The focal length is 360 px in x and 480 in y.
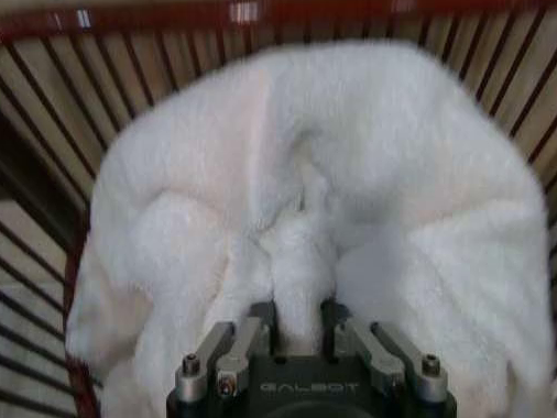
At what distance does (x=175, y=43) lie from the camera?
244mm

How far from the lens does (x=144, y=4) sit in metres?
0.219

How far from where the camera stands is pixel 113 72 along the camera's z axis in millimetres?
254

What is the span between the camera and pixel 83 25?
22.1 centimetres

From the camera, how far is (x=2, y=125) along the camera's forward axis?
25.6 centimetres
